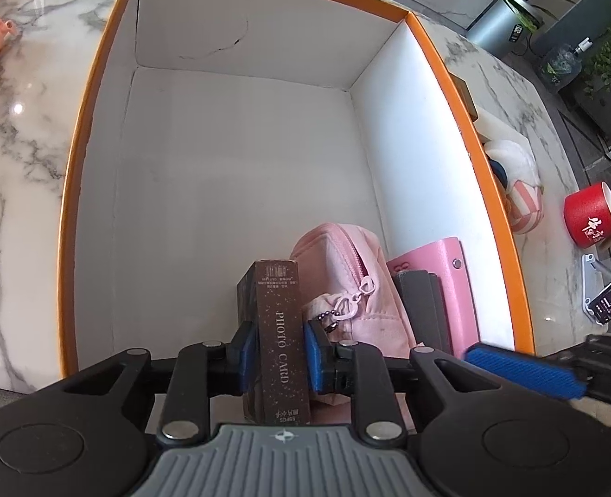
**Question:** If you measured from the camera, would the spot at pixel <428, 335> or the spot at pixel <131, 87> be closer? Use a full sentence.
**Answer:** In the depth comparison of the spot at pixel <428, 335> and the spot at pixel <131, 87>, the closer one is the spot at pixel <428, 335>.

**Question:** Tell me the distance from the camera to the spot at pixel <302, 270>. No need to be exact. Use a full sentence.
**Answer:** The distance from the camera to the spot at pixel <302, 270> is 18 centimeters.

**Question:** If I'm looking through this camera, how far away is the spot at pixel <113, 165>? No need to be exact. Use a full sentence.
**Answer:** The range from the camera to the spot at pixel <113, 165> is 20 centimeters.

